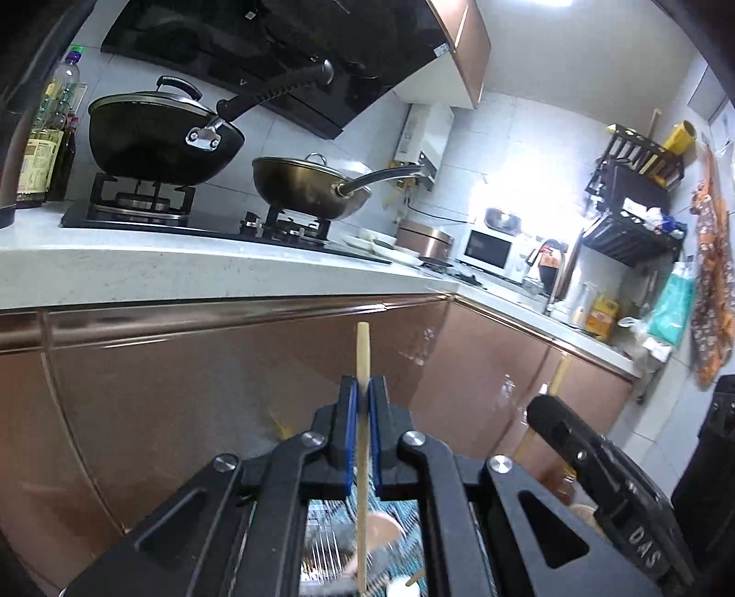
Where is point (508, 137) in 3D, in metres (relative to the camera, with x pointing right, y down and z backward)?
(0.918, -1.084, -1.371)

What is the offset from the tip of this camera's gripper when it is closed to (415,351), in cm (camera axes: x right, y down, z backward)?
(17.5, 10.8, -80.1)

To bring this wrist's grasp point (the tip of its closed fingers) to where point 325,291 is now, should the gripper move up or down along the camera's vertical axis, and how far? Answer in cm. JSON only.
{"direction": "up", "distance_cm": 5.9}

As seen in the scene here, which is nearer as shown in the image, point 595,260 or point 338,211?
point 338,211

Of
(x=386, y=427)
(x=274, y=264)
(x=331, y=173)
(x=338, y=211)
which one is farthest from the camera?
(x=338, y=211)

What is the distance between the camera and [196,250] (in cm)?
21.3

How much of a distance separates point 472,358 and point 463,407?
21.7 cm

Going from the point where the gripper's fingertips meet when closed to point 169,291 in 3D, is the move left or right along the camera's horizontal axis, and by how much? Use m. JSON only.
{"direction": "left", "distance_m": 0.166}

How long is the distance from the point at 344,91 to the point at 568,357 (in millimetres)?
1242

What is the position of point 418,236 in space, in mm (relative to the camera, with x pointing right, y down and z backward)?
(294, -385, -1461)

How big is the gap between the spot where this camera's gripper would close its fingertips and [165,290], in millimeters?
187

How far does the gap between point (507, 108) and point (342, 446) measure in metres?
2.087

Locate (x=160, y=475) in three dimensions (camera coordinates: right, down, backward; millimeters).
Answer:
(-229, 188, -214)

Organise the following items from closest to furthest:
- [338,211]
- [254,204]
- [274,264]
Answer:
[274,264] < [338,211] < [254,204]

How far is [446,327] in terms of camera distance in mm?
1118

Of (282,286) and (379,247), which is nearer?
(282,286)

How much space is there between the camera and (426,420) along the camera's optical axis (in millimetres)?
1180

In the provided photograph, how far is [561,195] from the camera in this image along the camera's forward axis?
4.120 feet

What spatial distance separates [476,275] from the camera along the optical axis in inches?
61.44

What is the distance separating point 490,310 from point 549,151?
1.188 m

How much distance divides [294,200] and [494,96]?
176.2 cm

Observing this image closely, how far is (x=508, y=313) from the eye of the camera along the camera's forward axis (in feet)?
3.225

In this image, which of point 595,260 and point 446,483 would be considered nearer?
point 446,483

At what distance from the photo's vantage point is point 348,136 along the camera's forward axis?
3.470 ft

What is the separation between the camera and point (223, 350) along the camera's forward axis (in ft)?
0.920

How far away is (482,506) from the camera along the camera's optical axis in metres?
0.061

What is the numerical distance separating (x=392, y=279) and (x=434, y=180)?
1.286 metres
